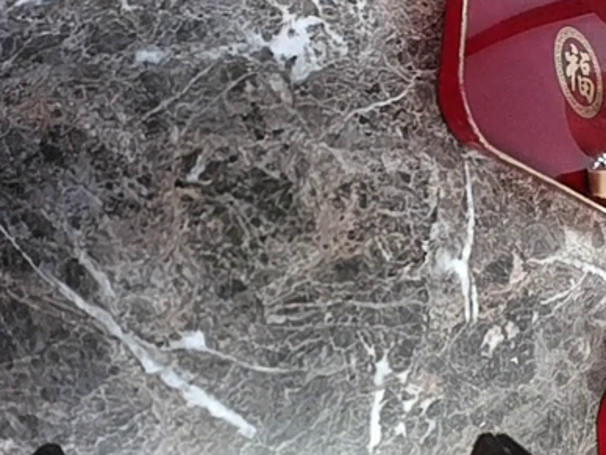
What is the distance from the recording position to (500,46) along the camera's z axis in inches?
9.72

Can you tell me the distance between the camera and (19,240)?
0.142 metres

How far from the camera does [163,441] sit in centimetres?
16.3

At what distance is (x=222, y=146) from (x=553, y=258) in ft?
0.622

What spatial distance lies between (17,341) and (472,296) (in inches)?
7.25

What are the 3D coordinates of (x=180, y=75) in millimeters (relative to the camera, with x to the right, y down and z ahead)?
(-40, -49, 168)

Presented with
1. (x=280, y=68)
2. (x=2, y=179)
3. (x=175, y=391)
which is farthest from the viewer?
(x=280, y=68)

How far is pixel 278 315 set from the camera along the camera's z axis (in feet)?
0.605

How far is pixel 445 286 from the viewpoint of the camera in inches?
8.82

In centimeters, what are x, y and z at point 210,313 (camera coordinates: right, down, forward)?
(-3.0, 2.8, 17.2)

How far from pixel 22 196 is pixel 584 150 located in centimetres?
28.6

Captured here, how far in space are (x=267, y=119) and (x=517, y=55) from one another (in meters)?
0.151

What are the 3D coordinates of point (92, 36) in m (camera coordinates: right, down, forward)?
(-0.066, -0.060, 0.153)

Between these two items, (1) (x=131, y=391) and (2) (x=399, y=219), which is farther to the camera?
(2) (x=399, y=219)

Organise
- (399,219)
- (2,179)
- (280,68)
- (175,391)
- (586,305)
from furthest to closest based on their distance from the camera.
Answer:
(586,305) > (399,219) > (280,68) > (175,391) > (2,179)

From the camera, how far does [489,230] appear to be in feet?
0.784

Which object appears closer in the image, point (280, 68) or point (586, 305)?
point (280, 68)

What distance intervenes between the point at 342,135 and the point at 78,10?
0.343ft

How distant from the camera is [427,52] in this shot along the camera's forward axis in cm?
22.2

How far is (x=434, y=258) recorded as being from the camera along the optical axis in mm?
221

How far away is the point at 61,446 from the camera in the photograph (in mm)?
146

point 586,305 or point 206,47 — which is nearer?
point 206,47

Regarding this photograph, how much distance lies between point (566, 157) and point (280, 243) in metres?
0.181
